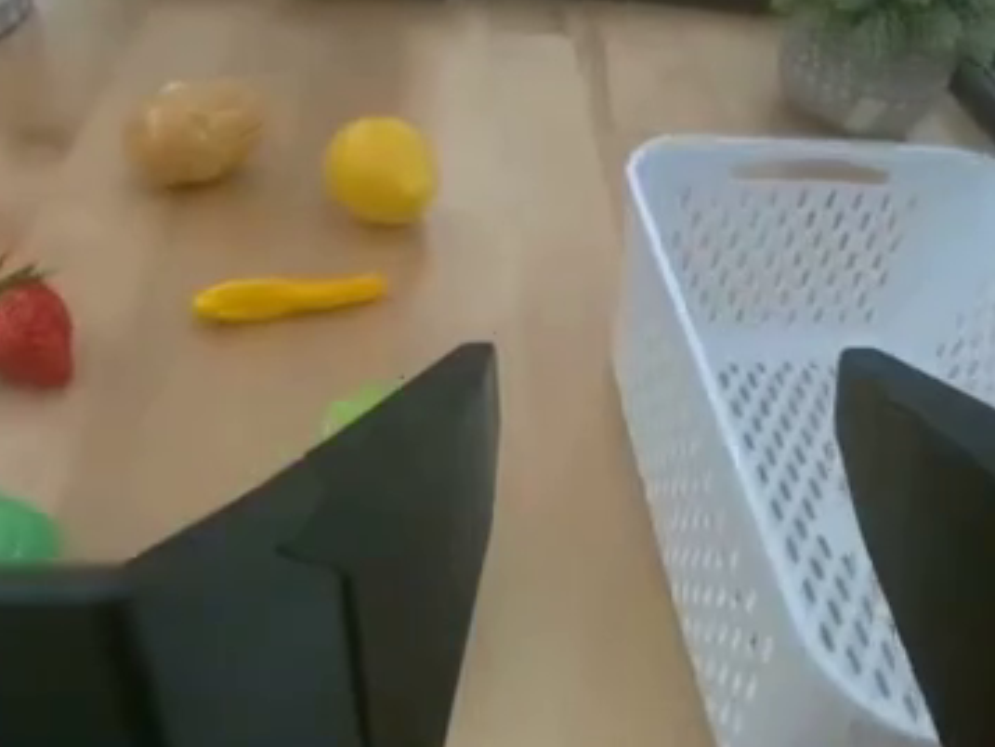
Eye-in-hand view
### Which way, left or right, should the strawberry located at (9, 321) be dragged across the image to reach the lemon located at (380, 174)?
right

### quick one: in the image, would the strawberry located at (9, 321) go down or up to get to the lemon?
up

